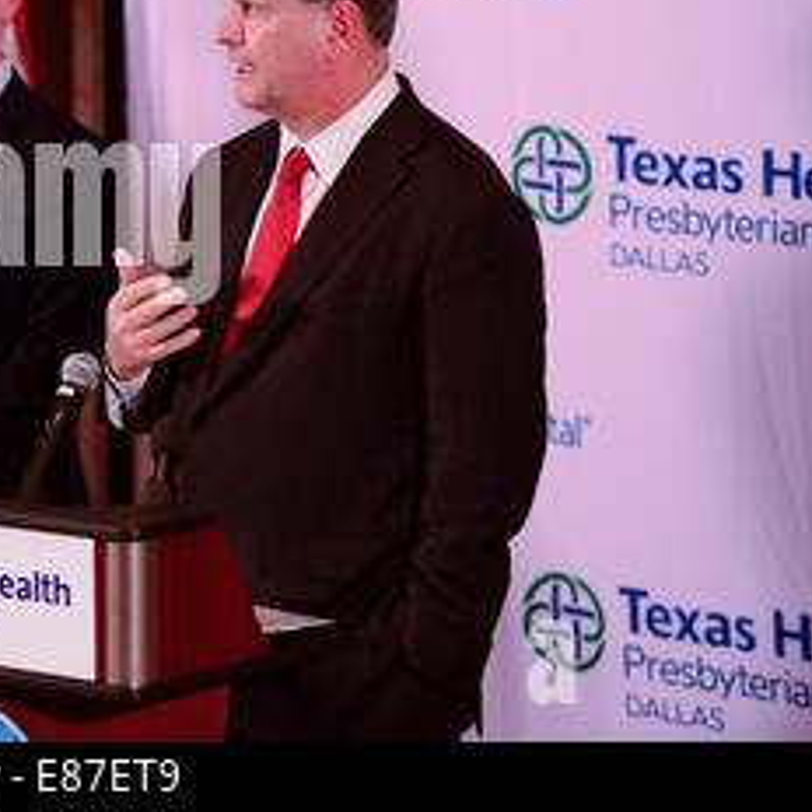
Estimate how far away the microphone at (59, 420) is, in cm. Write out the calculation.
Edges: (87, 352), (35, 500)
Actual size parallel to the image plane: about 17.0 cm
Size in pixels = sqrt((87 - 35)^2 + (500 - 352)^2) = 157 px
Focal length: about 4740 px
Distance = focal length * actual size / size in pixels = 4740 * 17.0 / 157 = 513.2 cm
